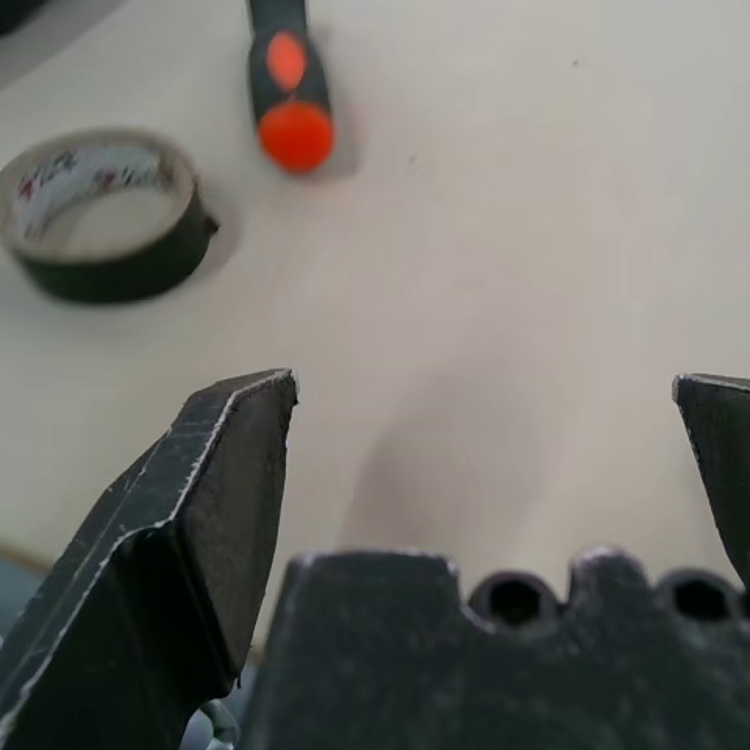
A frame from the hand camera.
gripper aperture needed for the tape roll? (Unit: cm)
4.9 centimetres.
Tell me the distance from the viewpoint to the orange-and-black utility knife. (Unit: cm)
19.1 centimetres.
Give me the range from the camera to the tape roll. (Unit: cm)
17.3 centimetres.
